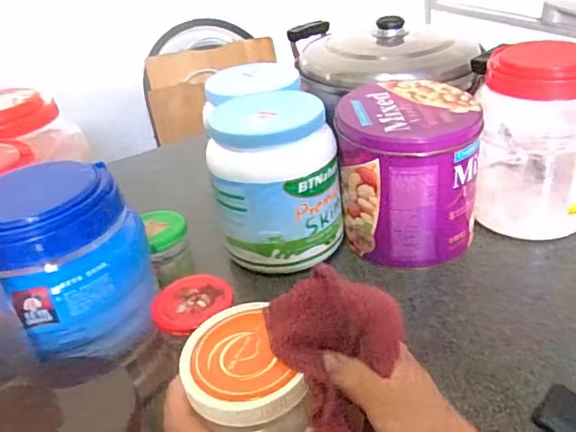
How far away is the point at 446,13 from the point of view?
1502mm

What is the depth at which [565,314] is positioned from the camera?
493mm

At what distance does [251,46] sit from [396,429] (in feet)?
3.676

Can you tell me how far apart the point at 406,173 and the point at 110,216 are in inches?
10.88

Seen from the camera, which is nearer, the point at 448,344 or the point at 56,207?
the point at 56,207

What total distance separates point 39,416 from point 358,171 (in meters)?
0.350

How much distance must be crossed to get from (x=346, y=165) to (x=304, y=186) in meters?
0.059

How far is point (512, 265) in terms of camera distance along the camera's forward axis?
22.12 inches

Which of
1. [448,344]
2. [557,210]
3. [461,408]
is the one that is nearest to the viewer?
[461,408]

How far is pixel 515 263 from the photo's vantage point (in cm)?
56.6

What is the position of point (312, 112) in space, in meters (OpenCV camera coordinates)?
(0.026, -0.107, 0.550)

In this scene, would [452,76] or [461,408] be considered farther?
[452,76]

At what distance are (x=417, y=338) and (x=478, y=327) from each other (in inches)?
2.31

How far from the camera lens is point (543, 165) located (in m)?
0.555

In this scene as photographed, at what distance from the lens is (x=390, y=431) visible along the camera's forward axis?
33.5 centimetres

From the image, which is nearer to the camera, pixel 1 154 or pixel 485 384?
pixel 485 384

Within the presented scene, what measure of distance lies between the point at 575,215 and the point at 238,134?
0.378 m

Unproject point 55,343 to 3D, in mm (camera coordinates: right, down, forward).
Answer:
(-168, 92, 401)

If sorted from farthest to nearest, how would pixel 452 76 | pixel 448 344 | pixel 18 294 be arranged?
pixel 452 76, pixel 448 344, pixel 18 294

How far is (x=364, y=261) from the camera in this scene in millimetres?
602

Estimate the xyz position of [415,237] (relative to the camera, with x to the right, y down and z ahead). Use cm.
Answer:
(13.4, 2.2, 55.9)

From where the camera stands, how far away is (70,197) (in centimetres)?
41.7

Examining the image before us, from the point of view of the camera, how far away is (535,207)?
58.3cm
